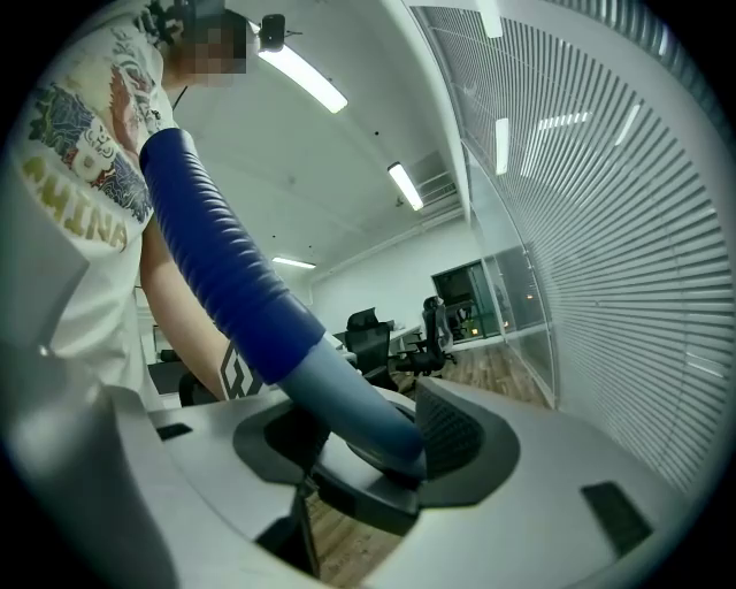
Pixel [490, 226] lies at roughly 173.2 centimeters from the camera.
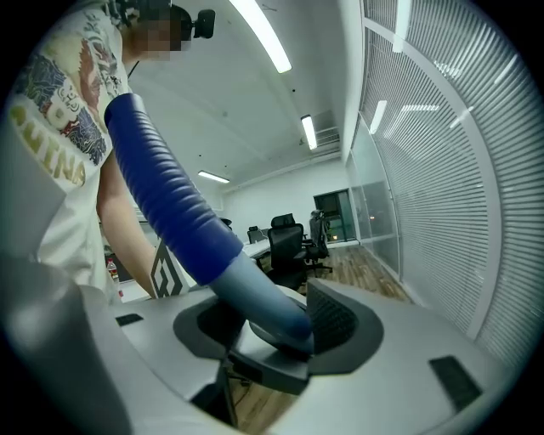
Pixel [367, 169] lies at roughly 186.2 centimeters from the camera.
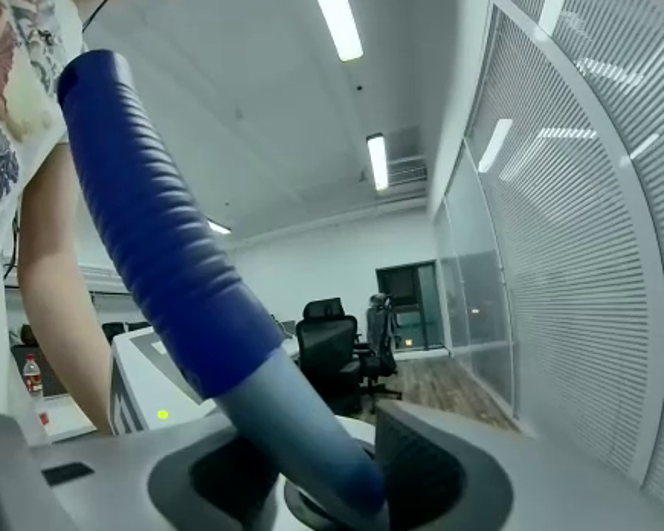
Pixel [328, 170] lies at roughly 408.8 centimeters from the camera.
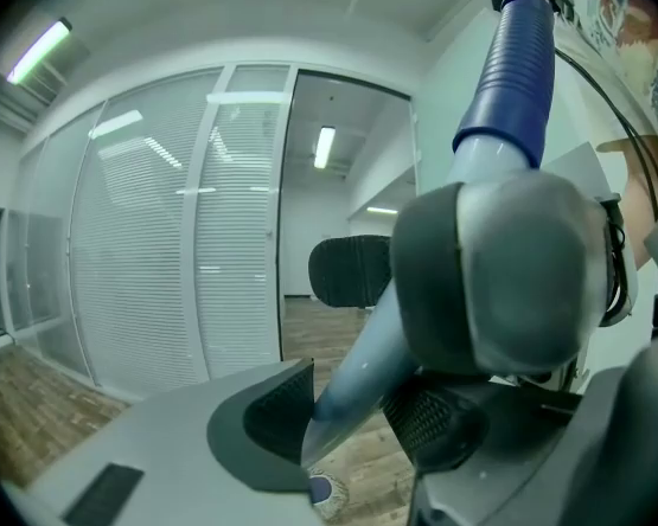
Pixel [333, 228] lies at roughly 465.6 centimeters from the camera.
